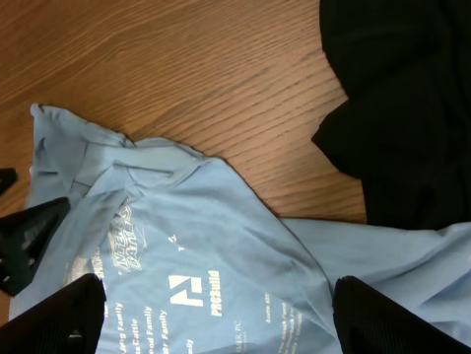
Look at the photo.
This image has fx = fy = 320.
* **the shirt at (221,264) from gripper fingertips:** 28 cm.
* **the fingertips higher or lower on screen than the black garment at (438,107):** Lower.
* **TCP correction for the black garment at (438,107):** 18 cm to the right; 1 cm up.
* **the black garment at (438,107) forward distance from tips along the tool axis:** 19 cm.
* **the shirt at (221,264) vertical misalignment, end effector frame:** 18 cm down.
